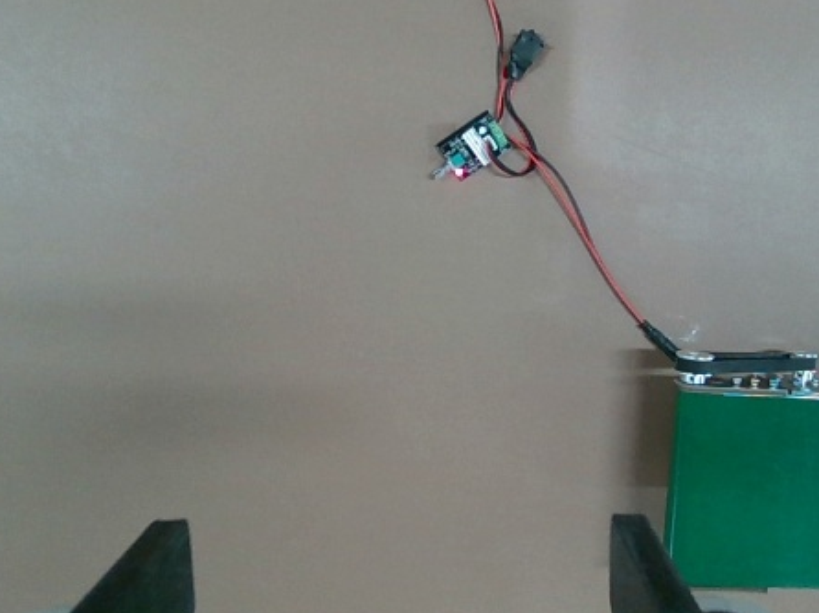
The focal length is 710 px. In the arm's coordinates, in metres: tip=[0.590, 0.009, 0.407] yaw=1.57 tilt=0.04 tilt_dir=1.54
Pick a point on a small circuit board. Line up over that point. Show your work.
Small circuit board: at (467, 151)
Going straight down, the gripper lands at: (417, 296)
Offset right in the picture ≈ 0.041 m
Offset up in the picture ≈ 0.115 m
Picture right, in the arm's axes = (cos(yaw), sin(yaw)) = (cos(1.57), sin(1.57)) = (0.001, 1.000)
Picture up, in the arm's axes = (-sin(yaw), cos(yaw)) = (-1.000, 0.001)
Move = offset right * picture right + offset up * picture up = 0.041 * (0.001, 1.000) + 0.115 * (-1.000, 0.001) = (-0.115, 0.041) m
New position = tip + move = (0.590, 0.009) + (-0.115, 0.041) = (0.475, 0.050) m
Distance to move = sqrt((-0.115)^2 + 0.041^2) = 0.122 m
Lined up before moving (within 0.02 m)? 0.122 >= 0.02, so no
